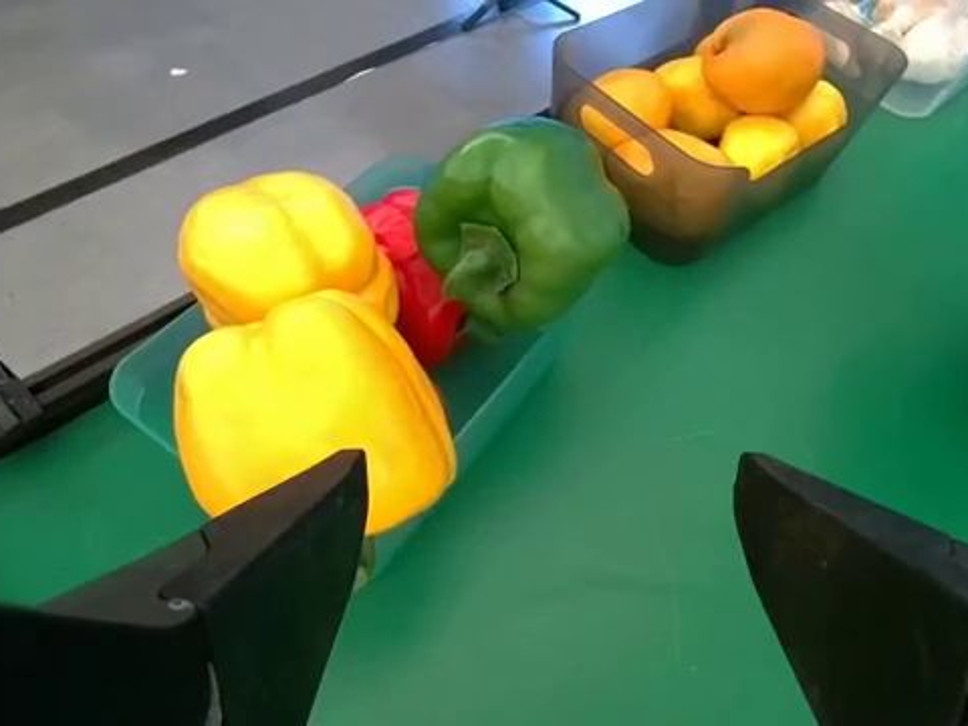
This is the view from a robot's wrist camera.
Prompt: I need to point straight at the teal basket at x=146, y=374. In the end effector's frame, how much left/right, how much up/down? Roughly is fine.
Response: left: 15 centimetres and down: 3 centimetres

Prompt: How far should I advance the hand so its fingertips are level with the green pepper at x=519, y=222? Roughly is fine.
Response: 14 centimetres

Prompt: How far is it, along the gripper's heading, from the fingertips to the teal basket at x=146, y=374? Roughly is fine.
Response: 14 centimetres

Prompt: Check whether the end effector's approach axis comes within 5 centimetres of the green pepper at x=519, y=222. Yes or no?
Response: yes

